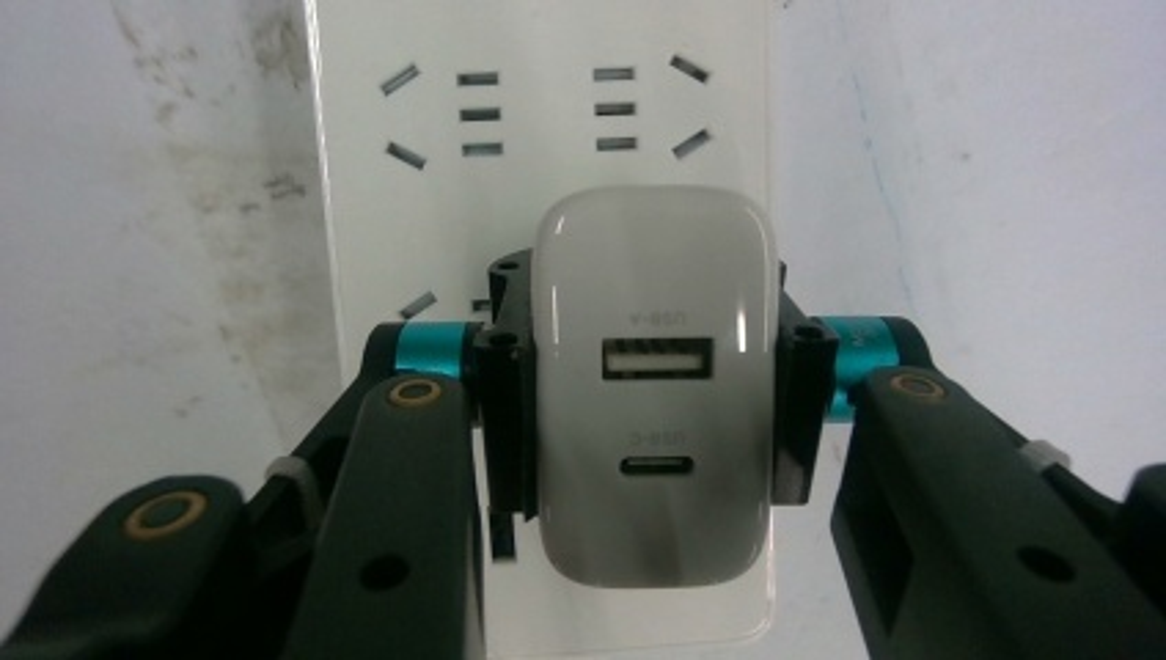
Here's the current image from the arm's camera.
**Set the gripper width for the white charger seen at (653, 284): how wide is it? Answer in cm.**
~3 centimeters

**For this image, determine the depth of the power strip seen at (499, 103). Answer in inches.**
~4 inches

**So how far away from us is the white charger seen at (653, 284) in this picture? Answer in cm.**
~8 centimeters

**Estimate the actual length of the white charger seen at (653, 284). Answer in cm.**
~6 centimeters

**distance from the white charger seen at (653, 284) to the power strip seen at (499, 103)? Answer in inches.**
~2 inches

